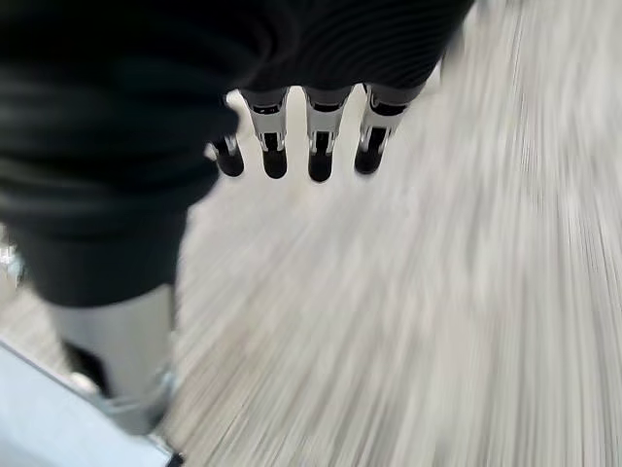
In this picture, how far from the camera is the spot at (44, 243)? Use a full sentence.
Answer: The spot at (44, 243) has a depth from the camera of 4.6 cm.
For the spot at (277, 60) and the spot at (37, 177), which is farther from the camera? Use a full sentence.
Answer: Comparing the spot at (277, 60) with the spot at (37, 177), the object at greater depth is the spot at (277, 60).
What depth would a depth sensor at the camera report for the spot at (56, 317)? Use a full sentence.
Answer: The z-distance from the camera to the spot at (56, 317) is 5.4 cm.
Please report the distance between the lens and the spot at (79, 356). Use a full sentence.
Answer: The distance from the camera to the spot at (79, 356) is 5.7 cm.
